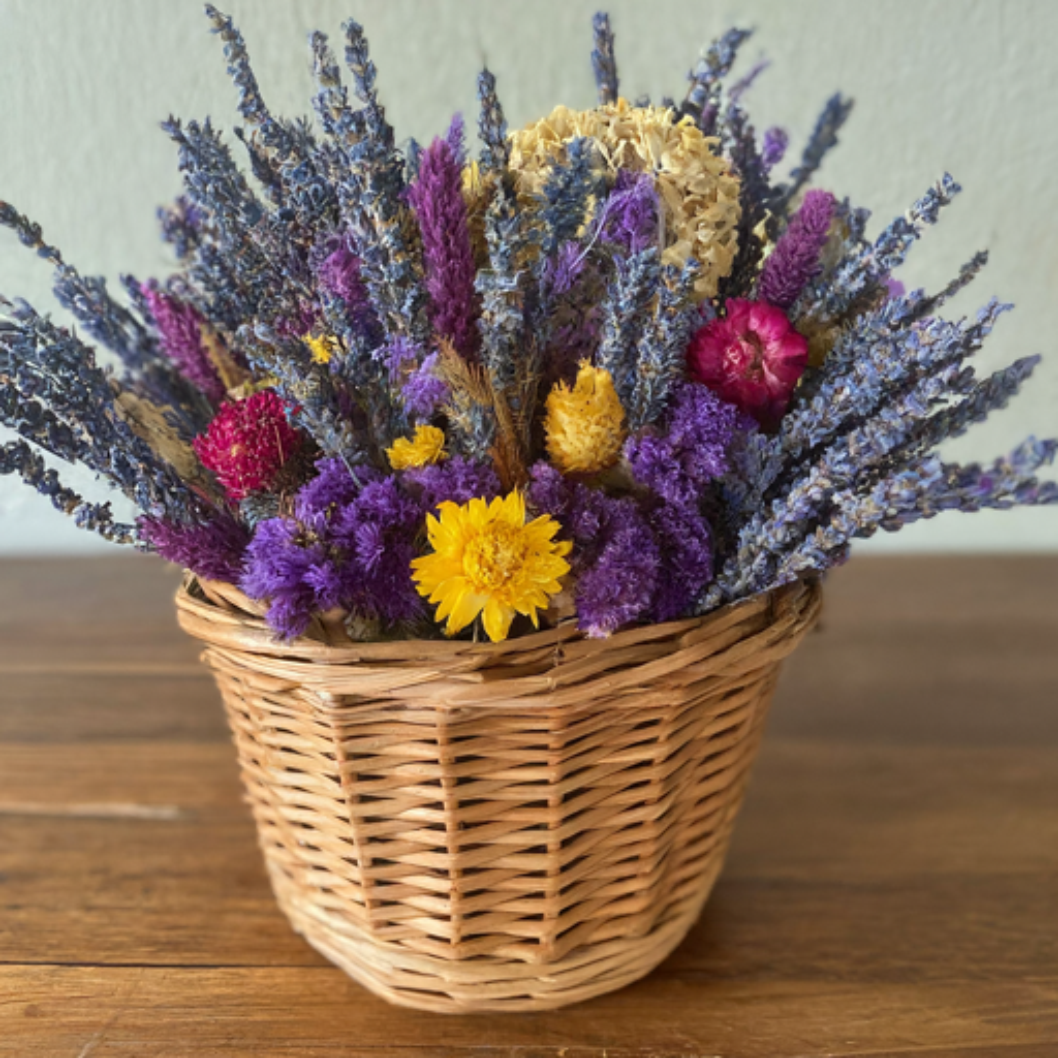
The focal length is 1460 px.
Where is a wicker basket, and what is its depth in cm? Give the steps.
Position in the image: (494, 794)
Edge pixels: (253, 800), (742, 782)
Span in the image = √((742 - 253)² + (800 - 782)²) = 489 px
Physical span ≈ 14.8 cm
Distance from the camera = focal length × physical span / span in the image = 1460 × 14.8 / 489 = 44.2 cm
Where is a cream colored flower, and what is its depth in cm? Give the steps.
Position in the image: (658, 156)
Edge pixels: (548, 116), (736, 228)
Span in the image = √((736 - 548)² + (228 - 116)²) = 219 px
Physical span ≈ 6.2 cm
Distance from the camera = focal length × physical span / span in the image = 1460 × 6.2 / 219 = 41.3 cm
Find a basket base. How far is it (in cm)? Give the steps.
Position in the image: (484, 974)
Edge pixels: (294, 928), (662, 961)
Span in the image = √((662 - 294)² + (961 - 928)²) = 369 px
Physical span ≈ 11.9 cm
Distance from the camera = focal length × physical span / span in the image = 1460 × 11.9 / 369 = 47.1 cm
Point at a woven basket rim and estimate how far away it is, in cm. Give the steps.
Position in the image: (319, 645)
Edge pixels: (182, 627), (815, 608)
Span in the image = √((815 - 182)² + (627 - 608)²) = 633 px
Physical span ≈ 18.0 cm
Distance from the camera = focal length × physical span / span in the image = 1460 × 18.0 / 633 = 41.5 cm
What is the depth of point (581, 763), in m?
0.425
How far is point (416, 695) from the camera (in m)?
0.402
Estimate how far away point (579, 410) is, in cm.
40.2
